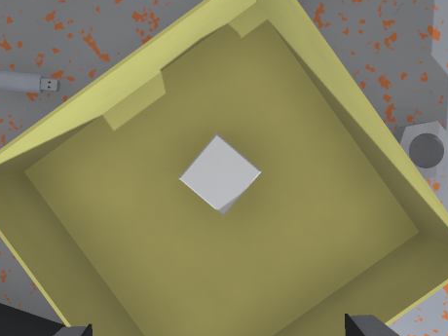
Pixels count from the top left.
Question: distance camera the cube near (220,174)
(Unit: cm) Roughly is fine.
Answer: 33 centimetres

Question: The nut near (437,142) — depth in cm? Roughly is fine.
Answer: 36 centimetres

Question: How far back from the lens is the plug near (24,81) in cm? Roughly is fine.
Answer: 36 centimetres

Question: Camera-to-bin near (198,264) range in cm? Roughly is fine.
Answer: 38 centimetres

